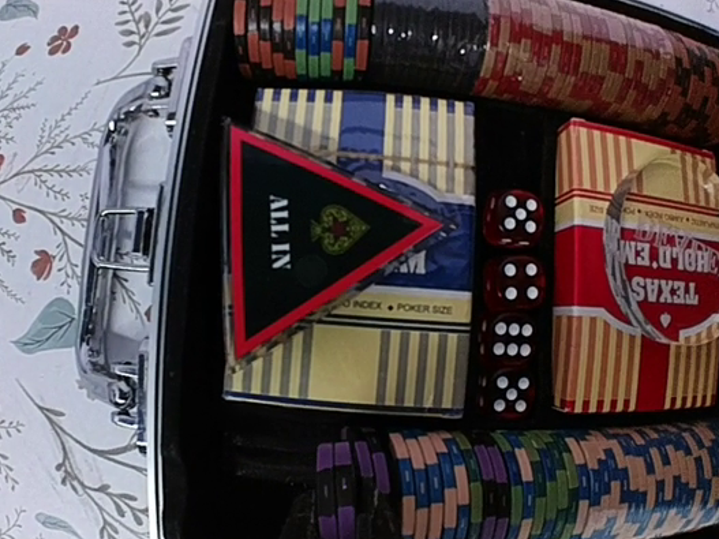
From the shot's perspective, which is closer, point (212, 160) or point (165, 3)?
point (212, 160)

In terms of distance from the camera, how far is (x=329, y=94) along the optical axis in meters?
0.128

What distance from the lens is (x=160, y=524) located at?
10.8 cm

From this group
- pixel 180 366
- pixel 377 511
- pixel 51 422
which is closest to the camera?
pixel 377 511

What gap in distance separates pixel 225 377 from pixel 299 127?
72 millimetres

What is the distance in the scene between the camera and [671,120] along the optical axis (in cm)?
13.2

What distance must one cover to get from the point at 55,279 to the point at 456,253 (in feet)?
0.459

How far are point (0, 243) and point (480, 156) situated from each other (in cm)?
18.2

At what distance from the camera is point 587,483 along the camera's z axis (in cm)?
10.5

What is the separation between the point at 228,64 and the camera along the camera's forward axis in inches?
4.80

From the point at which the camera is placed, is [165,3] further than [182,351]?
Yes

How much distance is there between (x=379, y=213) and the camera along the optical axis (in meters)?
0.114

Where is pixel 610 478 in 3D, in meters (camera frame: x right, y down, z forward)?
(0.069, 0.056, 0.106)

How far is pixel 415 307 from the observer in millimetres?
121

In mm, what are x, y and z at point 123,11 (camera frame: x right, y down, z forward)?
(-99, -110, 159)

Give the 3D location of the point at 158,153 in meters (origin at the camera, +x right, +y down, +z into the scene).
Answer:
(-0.071, -0.041, 0.151)

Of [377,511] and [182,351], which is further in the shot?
[182,351]

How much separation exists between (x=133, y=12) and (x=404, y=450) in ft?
0.633

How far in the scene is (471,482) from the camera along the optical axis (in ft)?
0.346

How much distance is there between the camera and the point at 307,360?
119mm

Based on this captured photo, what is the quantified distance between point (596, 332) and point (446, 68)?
0.089m

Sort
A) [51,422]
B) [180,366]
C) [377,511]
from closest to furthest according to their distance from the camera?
[377,511], [180,366], [51,422]

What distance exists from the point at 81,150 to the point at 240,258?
9.7 cm
